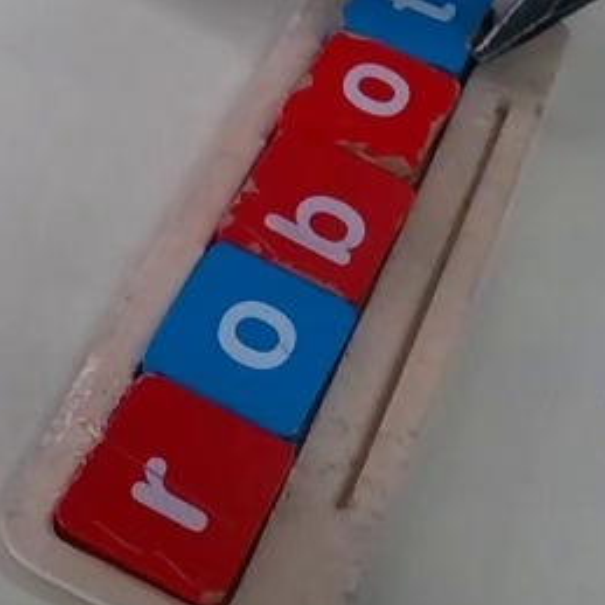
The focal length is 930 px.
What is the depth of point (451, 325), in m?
0.184
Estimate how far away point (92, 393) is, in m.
0.169
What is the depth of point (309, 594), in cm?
15.7
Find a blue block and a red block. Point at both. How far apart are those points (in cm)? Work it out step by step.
Blue block: at (251, 335), depth ≈ 17.2 cm
Red block: at (178, 487), depth ≈ 15.7 cm
Difference across the image ≈ 2.9 cm
Depth difference = 17.2 - 15.7 = 1.5 cm
Straight-line distance = sqrt(difference across the image^2 + depth difference^2) = sqrt(2.9^2 + 1.5^2) = 3.3 cm
